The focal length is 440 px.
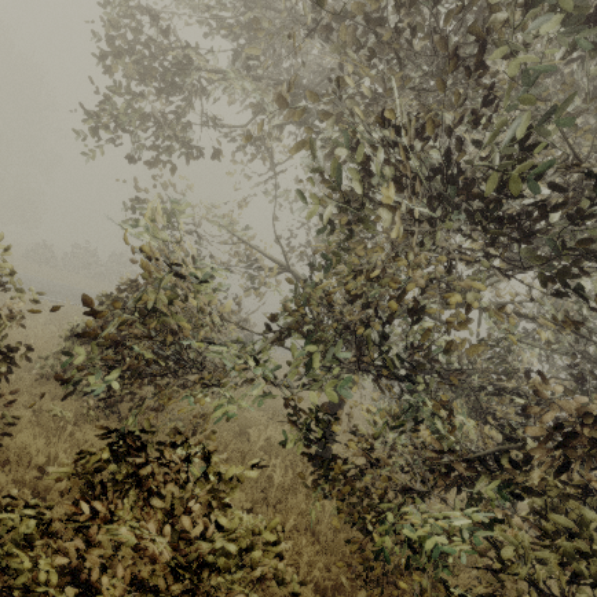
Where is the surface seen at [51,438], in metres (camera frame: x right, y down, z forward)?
(-3.75, 2.14, 6.32)

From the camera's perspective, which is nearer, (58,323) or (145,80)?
(145,80)

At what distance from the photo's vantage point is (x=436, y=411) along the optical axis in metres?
5.04

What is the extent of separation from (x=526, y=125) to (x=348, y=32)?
232 centimetres

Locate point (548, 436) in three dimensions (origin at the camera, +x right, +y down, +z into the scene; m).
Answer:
(1.98, 1.12, 3.48)

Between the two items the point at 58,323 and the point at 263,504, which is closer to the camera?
the point at 263,504

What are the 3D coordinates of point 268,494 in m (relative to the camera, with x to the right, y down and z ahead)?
(-0.51, 3.37, 7.14)

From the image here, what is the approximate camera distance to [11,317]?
16.9 ft

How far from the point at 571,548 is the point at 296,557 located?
8.71 ft

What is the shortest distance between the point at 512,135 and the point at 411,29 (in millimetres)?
1504

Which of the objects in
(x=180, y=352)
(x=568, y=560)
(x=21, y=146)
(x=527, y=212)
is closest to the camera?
(x=568, y=560)

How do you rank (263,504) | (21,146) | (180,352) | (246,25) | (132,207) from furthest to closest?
(21,146), (132,207), (246,25), (263,504), (180,352)

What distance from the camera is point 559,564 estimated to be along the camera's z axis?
124 inches

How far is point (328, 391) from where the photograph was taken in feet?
12.9

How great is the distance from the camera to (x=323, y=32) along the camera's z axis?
14.5ft

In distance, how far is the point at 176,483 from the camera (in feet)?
8.68

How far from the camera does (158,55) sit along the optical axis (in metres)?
8.15

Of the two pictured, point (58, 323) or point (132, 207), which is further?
point (58, 323)

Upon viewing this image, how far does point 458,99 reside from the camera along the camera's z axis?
133 inches

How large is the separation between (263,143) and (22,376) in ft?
21.5

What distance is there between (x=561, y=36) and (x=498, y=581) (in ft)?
16.1

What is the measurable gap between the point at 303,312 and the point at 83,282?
26552mm
